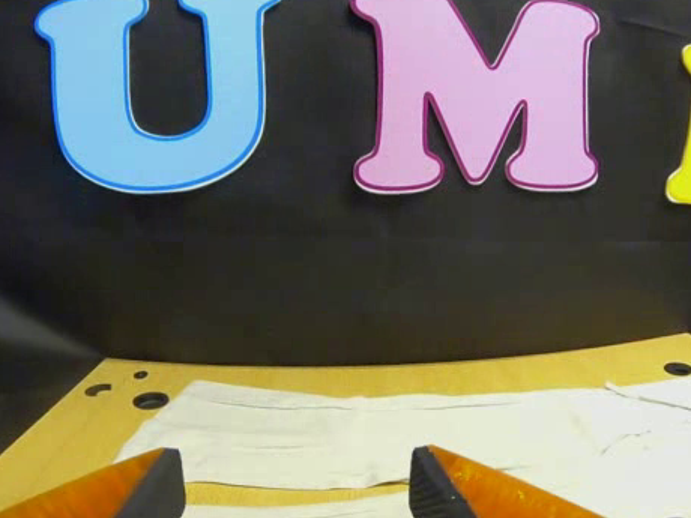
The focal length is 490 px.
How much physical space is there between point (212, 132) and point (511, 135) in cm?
33.7

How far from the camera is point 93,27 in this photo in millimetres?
419

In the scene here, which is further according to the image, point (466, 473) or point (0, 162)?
point (0, 162)

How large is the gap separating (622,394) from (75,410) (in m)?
0.716

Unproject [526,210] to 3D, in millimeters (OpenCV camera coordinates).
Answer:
(223, -65, 559)

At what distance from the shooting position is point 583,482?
0.390 meters

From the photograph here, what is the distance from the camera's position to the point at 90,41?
42.5 centimetres

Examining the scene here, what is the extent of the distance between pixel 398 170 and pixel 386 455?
0.348 metres

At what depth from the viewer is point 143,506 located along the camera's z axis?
103 mm

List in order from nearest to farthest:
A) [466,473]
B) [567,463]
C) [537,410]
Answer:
[466,473]
[567,463]
[537,410]

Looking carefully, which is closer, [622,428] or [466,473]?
[466,473]

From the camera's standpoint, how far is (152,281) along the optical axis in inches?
22.71

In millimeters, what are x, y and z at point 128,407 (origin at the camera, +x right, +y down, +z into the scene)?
(-276, 223, 551)

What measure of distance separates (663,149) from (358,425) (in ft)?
1.835

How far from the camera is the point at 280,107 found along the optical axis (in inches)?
19.24

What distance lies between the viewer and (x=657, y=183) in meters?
0.547

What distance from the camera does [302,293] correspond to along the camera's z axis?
596 mm

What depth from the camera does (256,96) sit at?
0.476m

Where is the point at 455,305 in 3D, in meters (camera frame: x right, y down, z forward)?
(0.144, 0.069, 0.609)

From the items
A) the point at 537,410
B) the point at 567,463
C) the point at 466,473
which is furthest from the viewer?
the point at 537,410

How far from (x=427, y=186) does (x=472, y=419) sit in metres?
0.310

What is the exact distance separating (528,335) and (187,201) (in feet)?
1.614
